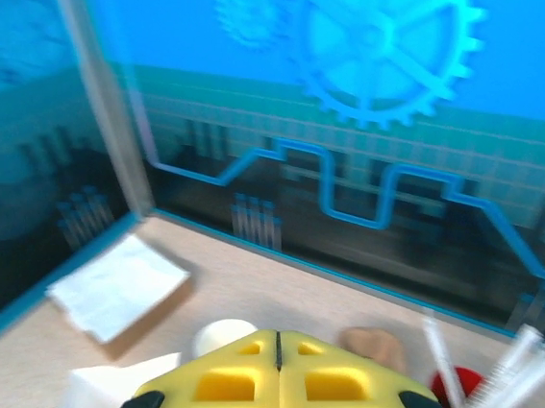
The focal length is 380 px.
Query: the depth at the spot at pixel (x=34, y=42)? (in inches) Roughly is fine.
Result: Maybe 29 inches.
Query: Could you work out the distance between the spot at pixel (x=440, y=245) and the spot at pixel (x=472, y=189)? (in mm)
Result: 129 millimeters or so.
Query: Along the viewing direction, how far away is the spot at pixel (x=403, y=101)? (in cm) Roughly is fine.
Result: Maybe 57 centimeters.
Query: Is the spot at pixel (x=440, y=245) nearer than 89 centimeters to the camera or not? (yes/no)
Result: yes
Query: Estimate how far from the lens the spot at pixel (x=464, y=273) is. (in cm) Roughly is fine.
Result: Maybe 68 centimeters.
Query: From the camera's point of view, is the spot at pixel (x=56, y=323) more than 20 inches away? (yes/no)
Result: yes
